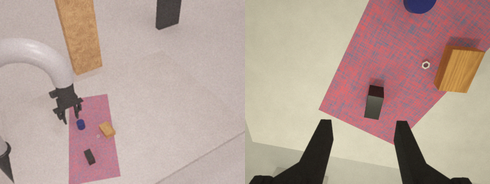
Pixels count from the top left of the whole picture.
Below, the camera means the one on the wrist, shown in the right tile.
the nut sideways correction - Right 0.11 m
fingertips → the block at (374, 102) - 0.16 m
fingers to the nut forward along the approach axis - 0.17 m
